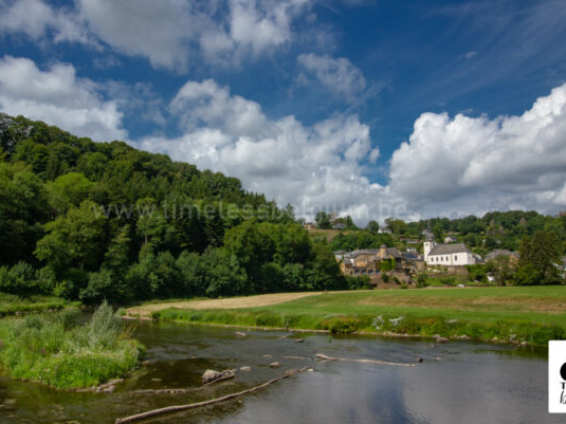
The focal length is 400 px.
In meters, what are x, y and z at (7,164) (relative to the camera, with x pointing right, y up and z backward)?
(-51.26, 8.84, -70.09)

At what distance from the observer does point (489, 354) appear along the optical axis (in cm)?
2274

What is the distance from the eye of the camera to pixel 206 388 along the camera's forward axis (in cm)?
1540

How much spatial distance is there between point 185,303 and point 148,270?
31.4ft

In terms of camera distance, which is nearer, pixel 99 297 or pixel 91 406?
pixel 91 406

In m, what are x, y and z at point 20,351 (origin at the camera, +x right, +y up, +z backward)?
(-11.92, -6.35, -17.13)

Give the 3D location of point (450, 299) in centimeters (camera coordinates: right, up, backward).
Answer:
(1701, -902, -4184)

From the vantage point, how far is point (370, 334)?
30396 millimetres

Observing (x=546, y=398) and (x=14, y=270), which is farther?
(x=14, y=270)

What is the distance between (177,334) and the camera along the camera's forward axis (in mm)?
30516

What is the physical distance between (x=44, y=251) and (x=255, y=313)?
30.3 m

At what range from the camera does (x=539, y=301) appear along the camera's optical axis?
1450 inches

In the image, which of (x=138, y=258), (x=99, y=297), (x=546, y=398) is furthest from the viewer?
(x=138, y=258)

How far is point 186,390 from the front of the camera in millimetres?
14938

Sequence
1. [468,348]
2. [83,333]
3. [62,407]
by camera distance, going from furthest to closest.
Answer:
[468,348] → [83,333] → [62,407]

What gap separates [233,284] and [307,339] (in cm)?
4406

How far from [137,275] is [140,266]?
163cm

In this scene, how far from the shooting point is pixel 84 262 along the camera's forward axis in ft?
185

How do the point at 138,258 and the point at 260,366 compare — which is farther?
the point at 138,258

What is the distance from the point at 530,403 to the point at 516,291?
125 feet

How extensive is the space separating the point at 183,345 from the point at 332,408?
48.0 feet

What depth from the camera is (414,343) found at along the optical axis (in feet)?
87.7

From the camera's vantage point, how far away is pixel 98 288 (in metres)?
52.3
